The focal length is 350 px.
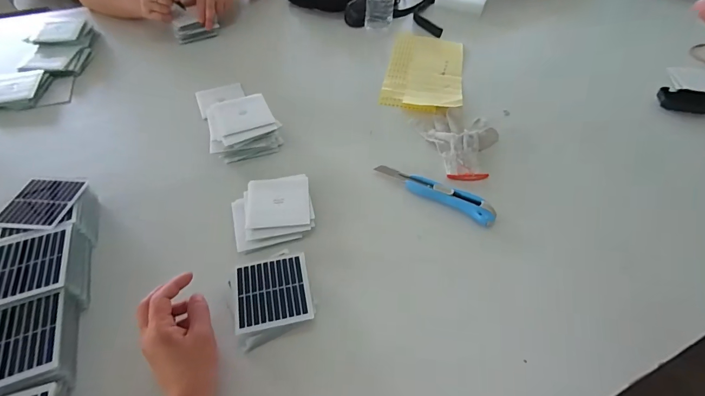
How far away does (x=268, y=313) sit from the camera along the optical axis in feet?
1.357

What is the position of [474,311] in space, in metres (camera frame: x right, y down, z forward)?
(0.172, 0.160, 0.495)

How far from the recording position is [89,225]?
48.3 centimetres

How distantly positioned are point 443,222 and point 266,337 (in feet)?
0.948

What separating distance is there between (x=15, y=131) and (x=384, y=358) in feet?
2.463

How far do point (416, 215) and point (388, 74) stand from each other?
1.194 ft

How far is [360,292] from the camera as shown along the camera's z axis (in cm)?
49.6

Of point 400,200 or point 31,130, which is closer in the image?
point 400,200

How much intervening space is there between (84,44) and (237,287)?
2.302 feet

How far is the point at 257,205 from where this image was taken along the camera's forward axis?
0.513 metres

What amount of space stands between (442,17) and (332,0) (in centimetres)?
29.0

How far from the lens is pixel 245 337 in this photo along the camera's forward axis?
39.9cm

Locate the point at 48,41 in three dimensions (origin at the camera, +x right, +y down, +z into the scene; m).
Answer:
(-0.639, -0.329, 0.740)

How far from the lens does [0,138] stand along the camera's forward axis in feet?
2.041

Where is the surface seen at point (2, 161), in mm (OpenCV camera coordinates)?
(-612, -64, 616)

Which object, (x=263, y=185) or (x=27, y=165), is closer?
(x=263, y=185)

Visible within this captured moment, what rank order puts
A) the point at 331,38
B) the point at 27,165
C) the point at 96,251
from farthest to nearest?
the point at 331,38 > the point at 27,165 > the point at 96,251

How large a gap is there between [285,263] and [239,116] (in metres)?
0.278

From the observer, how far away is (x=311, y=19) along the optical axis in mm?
905

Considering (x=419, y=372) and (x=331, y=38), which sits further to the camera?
(x=331, y=38)

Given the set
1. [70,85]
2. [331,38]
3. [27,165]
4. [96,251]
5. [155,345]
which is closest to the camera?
[155,345]

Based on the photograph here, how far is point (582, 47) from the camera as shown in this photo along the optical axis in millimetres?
820

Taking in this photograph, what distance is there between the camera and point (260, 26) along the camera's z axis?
889 mm
